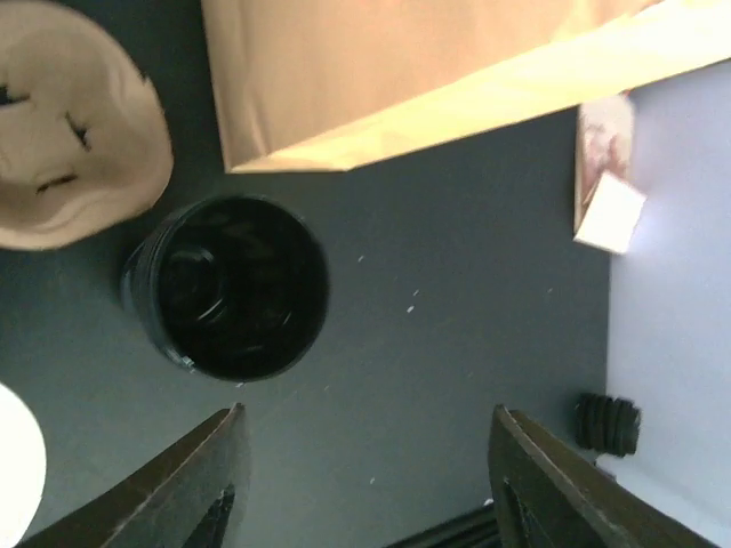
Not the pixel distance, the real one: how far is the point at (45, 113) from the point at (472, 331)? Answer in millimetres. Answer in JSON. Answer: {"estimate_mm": 426}
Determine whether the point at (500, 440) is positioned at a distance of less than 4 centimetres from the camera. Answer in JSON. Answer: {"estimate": false}
